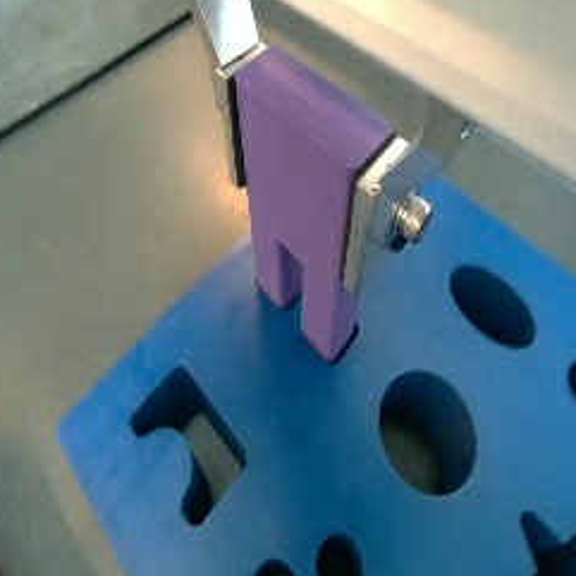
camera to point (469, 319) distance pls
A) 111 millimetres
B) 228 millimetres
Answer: B
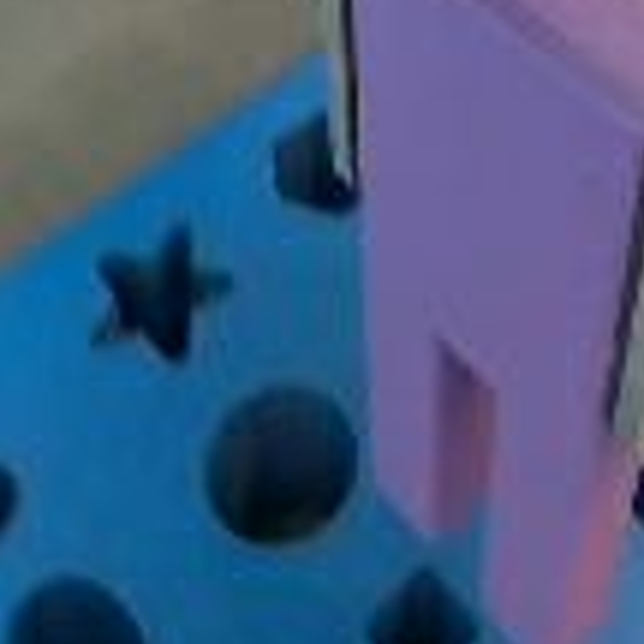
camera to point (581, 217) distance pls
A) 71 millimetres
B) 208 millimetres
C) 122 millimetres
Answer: C
